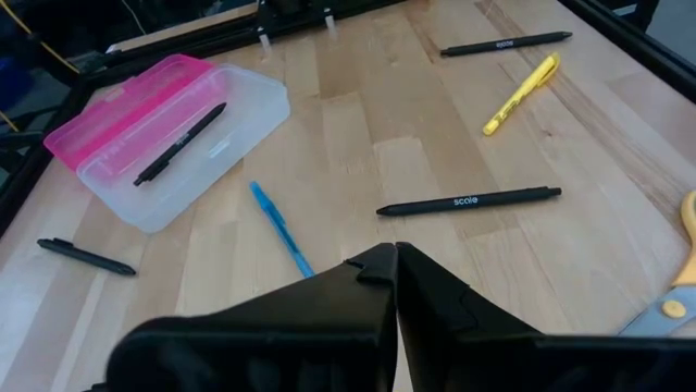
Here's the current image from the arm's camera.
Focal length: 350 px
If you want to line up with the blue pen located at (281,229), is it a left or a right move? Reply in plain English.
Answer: The lateral correction needed for the blue pen located at (281,229) is to the left.
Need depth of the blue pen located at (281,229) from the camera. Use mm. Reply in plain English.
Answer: In this image, the depth of the blue pen located at (281,229) is roughly 311 mm.
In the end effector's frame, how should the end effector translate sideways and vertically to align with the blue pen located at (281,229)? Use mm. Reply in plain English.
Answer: The sideways and vertical offset from the gripper's axis to the blue pen located at (281,229) is 73 mm left and 75 mm down.
